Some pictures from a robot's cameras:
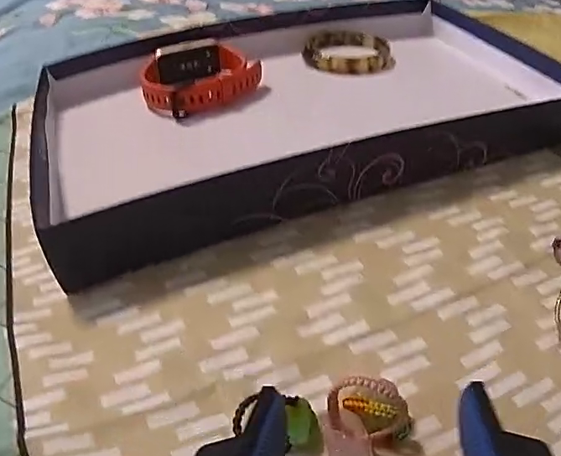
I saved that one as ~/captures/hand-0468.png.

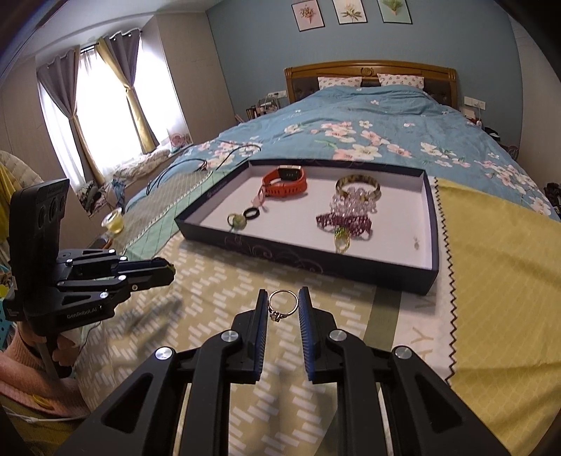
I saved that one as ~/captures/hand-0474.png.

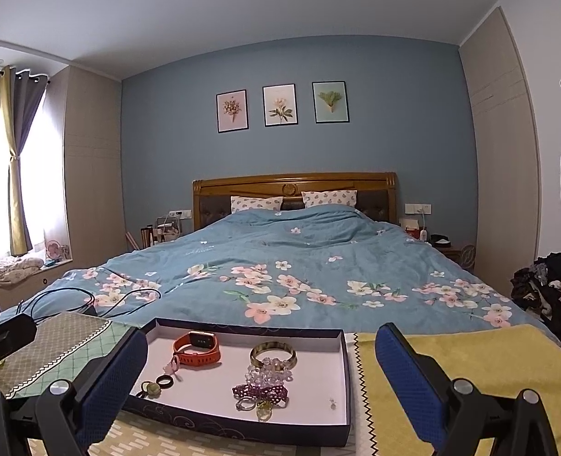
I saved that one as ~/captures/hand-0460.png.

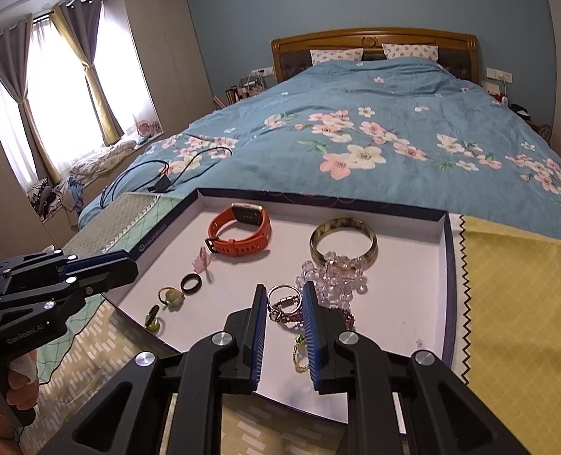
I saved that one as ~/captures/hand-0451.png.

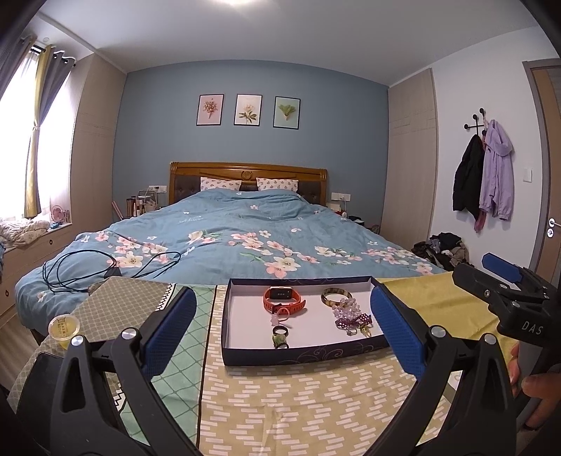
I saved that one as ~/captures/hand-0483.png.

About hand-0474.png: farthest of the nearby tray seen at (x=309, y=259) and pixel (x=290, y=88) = pixel (x=290, y=88)
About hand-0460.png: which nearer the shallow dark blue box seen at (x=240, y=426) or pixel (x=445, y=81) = shallow dark blue box seen at (x=240, y=426)
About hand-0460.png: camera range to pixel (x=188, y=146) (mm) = 2575
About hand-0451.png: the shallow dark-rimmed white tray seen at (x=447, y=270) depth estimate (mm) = 160
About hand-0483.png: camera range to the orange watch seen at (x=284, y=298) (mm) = 384
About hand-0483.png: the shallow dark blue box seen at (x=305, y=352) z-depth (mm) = 226
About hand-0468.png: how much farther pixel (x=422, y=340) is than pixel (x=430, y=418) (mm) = 23
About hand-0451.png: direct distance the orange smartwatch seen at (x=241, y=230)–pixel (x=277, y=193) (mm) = 57
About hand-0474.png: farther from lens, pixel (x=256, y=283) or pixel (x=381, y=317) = pixel (x=256, y=283)
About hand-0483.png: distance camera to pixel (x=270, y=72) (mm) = 2129
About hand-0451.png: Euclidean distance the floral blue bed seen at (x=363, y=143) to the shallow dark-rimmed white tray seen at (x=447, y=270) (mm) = 440
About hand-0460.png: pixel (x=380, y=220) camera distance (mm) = 2238
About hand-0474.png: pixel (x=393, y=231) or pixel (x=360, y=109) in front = pixel (x=393, y=231)
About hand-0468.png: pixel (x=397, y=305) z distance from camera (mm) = 176
